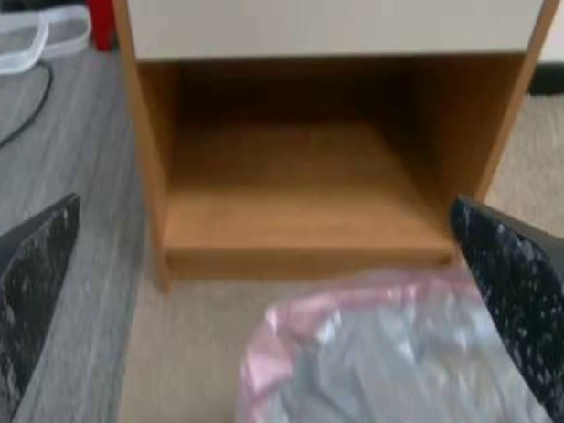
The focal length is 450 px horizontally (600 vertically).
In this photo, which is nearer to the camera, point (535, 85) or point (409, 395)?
point (409, 395)

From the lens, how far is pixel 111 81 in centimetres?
85.4

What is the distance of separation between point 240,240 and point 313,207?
10.7cm

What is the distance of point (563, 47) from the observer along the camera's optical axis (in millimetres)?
870

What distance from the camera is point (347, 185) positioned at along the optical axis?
2.086 feet

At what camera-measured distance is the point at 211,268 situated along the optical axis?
59.5cm

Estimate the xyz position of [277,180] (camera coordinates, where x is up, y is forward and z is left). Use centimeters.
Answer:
(3.3, 63.5, 0.8)

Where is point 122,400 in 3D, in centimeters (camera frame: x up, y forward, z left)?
(-16.9, 51.4, 19.0)

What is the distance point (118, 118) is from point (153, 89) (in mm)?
352

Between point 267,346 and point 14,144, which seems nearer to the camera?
point 267,346

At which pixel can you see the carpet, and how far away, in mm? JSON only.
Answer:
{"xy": [186, 380], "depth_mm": 534}

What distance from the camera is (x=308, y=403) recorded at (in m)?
0.230

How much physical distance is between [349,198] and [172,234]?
24.0 cm

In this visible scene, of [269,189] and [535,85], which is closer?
[269,189]

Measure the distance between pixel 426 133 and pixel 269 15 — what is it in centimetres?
37.6

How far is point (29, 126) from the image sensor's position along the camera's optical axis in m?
0.767

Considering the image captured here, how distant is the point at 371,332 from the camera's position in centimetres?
24.7

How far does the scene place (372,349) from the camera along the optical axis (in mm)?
243
